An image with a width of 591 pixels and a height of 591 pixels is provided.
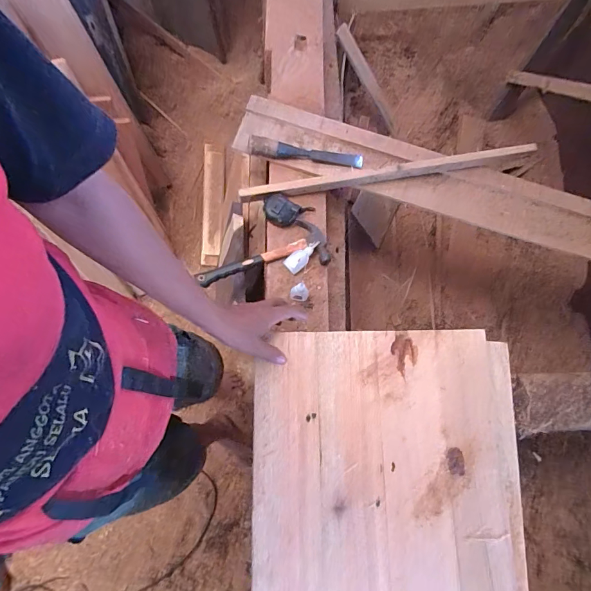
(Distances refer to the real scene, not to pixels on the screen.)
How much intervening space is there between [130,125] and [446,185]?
3.511ft

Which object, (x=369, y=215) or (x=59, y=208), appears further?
(x=369, y=215)

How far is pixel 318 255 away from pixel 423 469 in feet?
1.52

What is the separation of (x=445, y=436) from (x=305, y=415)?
23.3 cm

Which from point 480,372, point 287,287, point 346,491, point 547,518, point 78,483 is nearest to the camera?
point 78,483

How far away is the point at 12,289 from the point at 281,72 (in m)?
1.00

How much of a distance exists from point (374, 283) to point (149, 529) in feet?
3.79

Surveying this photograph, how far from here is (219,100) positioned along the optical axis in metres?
1.74

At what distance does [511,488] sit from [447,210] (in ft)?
1.94

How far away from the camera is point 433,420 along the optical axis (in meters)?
0.59

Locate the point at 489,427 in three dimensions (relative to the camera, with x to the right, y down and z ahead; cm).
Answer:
(33.2, 22.4, 59.9)

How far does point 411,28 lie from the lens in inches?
83.58

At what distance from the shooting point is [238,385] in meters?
1.46

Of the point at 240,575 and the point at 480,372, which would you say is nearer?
the point at 480,372

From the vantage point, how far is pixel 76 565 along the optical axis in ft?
4.28

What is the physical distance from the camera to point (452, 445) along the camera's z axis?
583mm

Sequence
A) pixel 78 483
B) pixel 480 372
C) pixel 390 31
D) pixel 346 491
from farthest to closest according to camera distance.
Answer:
pixel 390 31, pixel 480 372, pixel 346 491, pixel 78 483

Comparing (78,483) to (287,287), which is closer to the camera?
(78,483)

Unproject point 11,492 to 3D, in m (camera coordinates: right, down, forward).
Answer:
(-0.208, 0.148, 0.299)

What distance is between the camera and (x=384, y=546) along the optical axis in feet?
1.79

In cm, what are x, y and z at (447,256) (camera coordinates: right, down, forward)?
(62.0, -15.2, 148.1)

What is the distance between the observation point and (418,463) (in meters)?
0.57

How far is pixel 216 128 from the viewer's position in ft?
5.79
